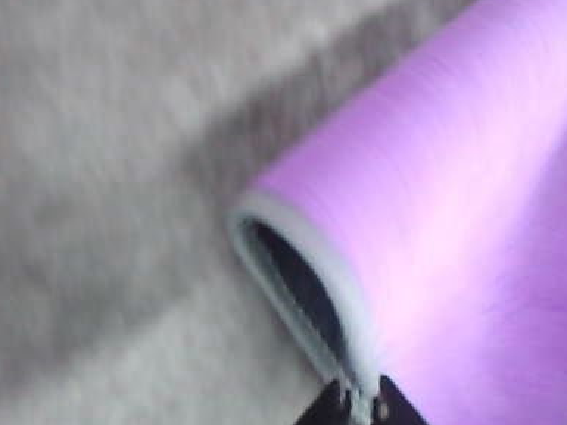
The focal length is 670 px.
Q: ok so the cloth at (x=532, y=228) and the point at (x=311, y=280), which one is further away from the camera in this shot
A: Probably the cloth at (x=532, y=228).
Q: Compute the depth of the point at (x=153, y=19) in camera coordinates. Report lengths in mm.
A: I'd estimate 131 mm.
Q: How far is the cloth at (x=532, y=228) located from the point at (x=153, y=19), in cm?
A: Approximately 12.3 cm.
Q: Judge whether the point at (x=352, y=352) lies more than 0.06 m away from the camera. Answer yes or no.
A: Yes
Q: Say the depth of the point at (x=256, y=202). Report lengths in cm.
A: About 13.2 cm from the camera.
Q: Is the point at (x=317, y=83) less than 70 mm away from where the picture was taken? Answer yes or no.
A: No
